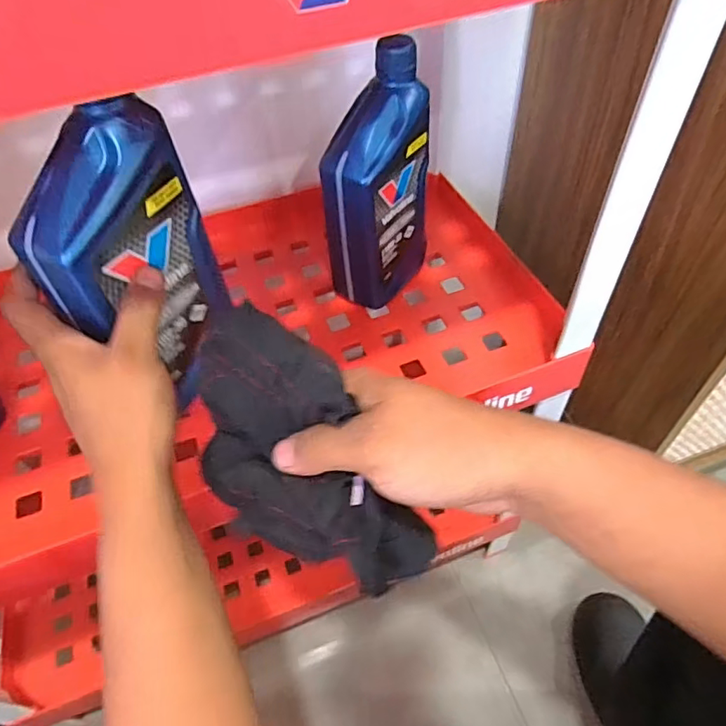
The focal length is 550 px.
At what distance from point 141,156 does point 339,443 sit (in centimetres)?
20.5

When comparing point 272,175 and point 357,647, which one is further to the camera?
point 357,647

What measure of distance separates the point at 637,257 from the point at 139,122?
0.482m

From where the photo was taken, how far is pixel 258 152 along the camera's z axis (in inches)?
24.64

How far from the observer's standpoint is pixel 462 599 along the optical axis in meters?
0.825

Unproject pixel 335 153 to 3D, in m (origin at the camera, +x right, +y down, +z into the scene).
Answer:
(-0.023, -0.176, 0.460)

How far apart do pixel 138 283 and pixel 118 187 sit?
2.22 inches

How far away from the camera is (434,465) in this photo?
0.247 meters

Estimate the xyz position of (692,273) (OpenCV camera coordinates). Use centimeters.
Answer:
(31.0, -8.4, 51.3)

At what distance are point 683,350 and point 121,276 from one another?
52.2 cm

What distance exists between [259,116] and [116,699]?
1.781ft

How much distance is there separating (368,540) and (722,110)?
0.436 m

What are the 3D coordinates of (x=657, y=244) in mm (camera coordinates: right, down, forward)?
(289, -116, 537)

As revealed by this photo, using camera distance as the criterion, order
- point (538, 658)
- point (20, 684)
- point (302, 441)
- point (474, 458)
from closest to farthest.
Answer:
1. point (474, 458)
2. point (302, 441)
3. point (20, 684)
4. point (538, 658)

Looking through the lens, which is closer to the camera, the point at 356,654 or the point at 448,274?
the point at 448,274

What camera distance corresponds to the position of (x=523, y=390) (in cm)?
50.5

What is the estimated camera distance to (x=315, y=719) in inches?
28.36

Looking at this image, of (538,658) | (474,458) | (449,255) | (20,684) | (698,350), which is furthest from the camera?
(538,658)

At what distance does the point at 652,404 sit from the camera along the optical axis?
2.027 ft

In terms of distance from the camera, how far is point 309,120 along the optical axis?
2.035 feet

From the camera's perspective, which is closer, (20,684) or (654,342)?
(654,342)

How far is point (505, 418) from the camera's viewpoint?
0.838 ft

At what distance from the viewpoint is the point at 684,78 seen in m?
0.311
